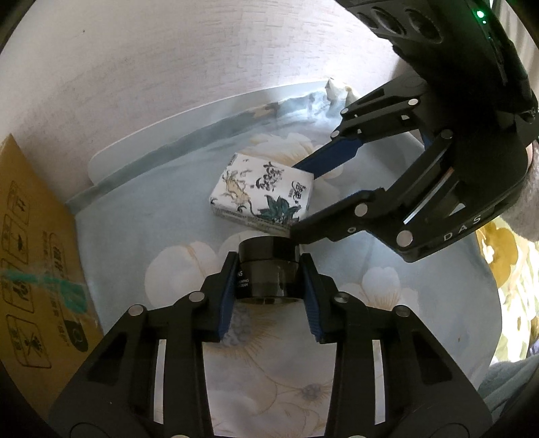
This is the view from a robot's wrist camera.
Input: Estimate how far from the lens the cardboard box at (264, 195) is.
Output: around 148 millimeters
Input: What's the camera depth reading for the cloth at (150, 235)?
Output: around 147 millimeters
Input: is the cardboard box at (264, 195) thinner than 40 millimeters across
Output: no
